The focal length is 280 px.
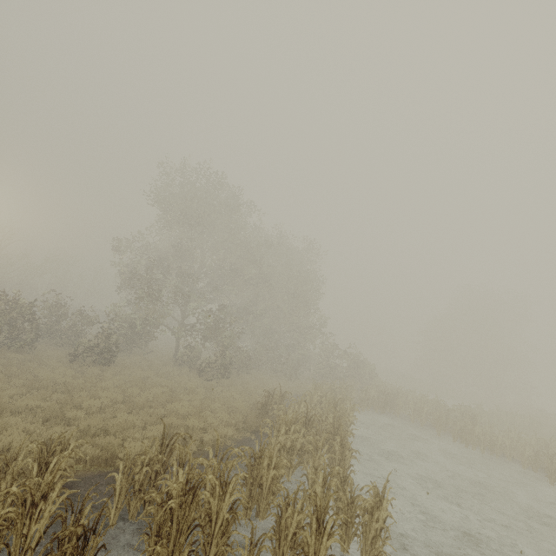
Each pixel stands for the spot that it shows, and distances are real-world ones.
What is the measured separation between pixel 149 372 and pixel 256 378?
328 inches

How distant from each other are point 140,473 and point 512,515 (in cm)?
1217

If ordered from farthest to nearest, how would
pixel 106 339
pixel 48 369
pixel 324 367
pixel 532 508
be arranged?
pixel 324 367 > pixel 106 339 > pixel 48 369 > pixel 532 508

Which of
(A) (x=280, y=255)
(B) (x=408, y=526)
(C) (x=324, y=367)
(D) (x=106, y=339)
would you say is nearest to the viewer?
(B) (x=408, y=526)

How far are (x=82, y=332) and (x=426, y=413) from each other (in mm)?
26143

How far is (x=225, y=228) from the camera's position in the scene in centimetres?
2572

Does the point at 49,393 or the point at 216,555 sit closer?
the point at 216,555

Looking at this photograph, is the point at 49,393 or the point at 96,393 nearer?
the point at 49,393

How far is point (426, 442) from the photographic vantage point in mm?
16016

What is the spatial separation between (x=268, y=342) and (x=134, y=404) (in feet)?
56.0

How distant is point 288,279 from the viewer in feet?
89.2

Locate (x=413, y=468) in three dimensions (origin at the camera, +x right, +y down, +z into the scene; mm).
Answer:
(5811, 8151, 11883)

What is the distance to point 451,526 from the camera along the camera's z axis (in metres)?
8.12

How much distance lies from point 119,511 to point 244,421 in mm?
8069

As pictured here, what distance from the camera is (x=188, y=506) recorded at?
4.91 metres

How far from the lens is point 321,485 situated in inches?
249

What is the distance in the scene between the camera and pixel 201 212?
2300cm

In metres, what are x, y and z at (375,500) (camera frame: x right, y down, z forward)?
(2.10, 4.79, 5.98)

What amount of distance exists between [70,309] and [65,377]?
32.9 metres

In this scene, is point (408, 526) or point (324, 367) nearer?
point (408, 526)

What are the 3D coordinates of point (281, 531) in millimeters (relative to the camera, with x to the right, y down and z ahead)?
(77, 4967, 5453)

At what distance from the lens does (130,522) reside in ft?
19.2
